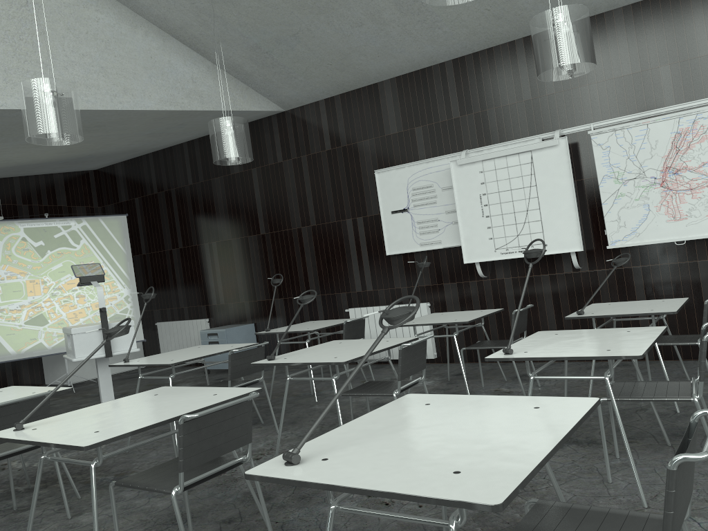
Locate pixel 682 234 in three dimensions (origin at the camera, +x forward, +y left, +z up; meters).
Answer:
(5.37, -2.88, 0.27)

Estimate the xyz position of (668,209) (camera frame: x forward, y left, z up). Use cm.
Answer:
(540, -277, 50)

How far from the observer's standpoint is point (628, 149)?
551 centimetres

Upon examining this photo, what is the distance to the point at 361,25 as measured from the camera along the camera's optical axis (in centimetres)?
611

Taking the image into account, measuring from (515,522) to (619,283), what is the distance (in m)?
3.71

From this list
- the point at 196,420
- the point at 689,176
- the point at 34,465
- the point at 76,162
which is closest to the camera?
the point at 196,420

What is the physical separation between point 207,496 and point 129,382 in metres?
5.28

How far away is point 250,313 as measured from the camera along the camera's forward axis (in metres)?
8.33

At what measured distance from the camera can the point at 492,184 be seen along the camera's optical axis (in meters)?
6.13

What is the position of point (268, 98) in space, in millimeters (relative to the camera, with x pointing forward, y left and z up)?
(7542, 1050, 2054)

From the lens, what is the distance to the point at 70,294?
26.7 ft

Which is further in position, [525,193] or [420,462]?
[525,193]

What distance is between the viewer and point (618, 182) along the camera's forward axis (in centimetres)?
559

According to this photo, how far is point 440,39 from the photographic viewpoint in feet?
20.5

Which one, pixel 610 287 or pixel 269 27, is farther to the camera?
pixel 269 27

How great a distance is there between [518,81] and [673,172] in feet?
5.73

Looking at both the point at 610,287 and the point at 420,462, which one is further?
the point at 610,287

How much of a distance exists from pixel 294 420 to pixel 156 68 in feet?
12.4

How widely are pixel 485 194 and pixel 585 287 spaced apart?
133 cm

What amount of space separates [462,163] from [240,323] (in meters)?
3.91

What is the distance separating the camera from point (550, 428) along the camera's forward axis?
168cm

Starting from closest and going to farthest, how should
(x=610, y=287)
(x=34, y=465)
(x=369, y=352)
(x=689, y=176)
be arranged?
(x=369, y=352) < (x=34, y=465) < (x=689, y=176) < (x=610, y=287)

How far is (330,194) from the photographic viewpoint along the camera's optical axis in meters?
7.48
